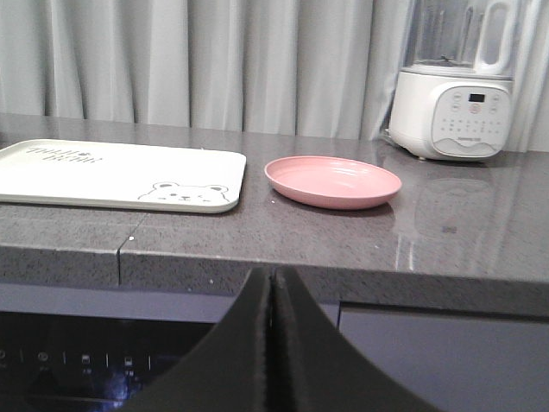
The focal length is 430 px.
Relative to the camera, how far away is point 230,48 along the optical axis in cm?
95.1

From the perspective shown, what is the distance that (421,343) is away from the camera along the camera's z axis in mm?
467

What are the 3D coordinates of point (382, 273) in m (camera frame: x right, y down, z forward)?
(0.107, 0.067, 0.427)

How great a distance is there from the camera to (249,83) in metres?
0.999

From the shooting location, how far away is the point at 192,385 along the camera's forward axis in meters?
0.066

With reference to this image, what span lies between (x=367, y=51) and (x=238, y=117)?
331 mm

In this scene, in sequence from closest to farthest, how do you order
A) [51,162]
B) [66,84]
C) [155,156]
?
[51,162], [155,156], [66,84]

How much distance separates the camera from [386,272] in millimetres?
427

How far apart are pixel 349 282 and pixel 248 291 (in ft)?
1.127

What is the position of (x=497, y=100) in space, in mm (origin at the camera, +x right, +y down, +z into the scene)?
(411, -195, 789)

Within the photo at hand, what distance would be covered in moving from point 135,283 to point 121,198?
5.33 inches

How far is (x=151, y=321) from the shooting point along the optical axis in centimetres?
45.3

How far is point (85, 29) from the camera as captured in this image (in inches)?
37.88

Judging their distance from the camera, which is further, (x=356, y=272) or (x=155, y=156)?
(x=155, y=156)

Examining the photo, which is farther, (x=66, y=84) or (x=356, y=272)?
(x=66, y=84)

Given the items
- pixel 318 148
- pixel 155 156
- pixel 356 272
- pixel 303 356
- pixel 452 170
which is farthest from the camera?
pixel 318 148

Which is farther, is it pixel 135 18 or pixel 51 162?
pixel 135 18

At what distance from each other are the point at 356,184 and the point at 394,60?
45.8 cm

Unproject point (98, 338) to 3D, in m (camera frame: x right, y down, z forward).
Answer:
(-0.188, 0.142, 0.467)

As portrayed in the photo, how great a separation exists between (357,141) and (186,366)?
973mm

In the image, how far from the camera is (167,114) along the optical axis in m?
1.012

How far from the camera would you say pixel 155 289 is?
43.7 centimetres

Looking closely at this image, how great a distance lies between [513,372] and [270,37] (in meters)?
0.789
